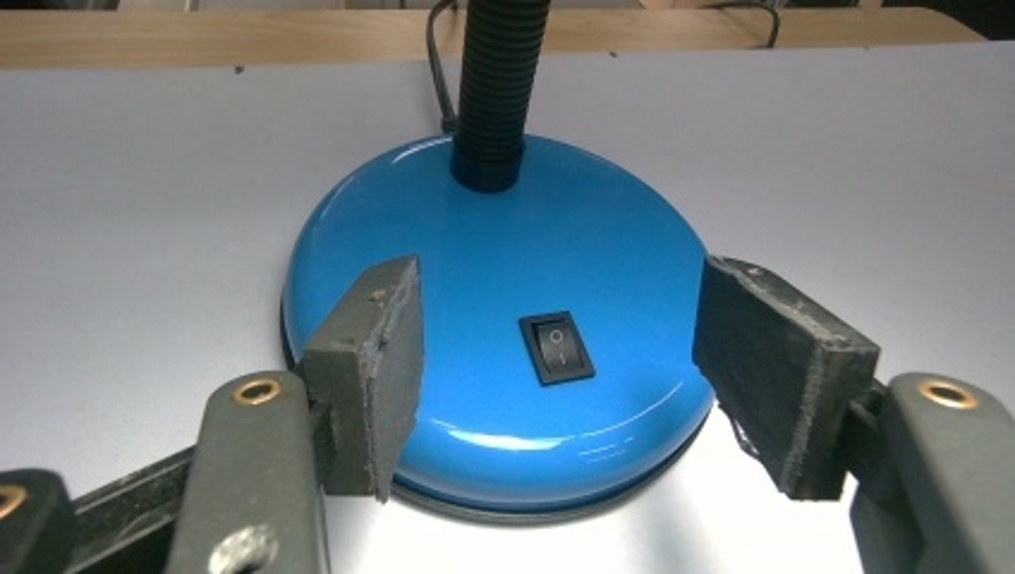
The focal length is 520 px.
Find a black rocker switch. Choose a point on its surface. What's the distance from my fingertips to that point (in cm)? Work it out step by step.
Where the fingertips would meet: at (551, 321), depth ≈ 11.4 cm
Black rocker switch: at (561, 362), depth ≈ 13.6 cm
Ahead = object depth − fingertip depth = 13.6 − 11.4 = 2.2 cm
Right of the fingertips ≈ 0.4 cm
Down from the fingertips ≈ 1.2 cm
Straight-line distance = √(ahead² + right² + down²) = √(2.2² + 0.4² + 1.2²) = 2.5 cm
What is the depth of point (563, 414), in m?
0.130
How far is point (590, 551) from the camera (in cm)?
13.1
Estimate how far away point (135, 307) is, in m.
0.159
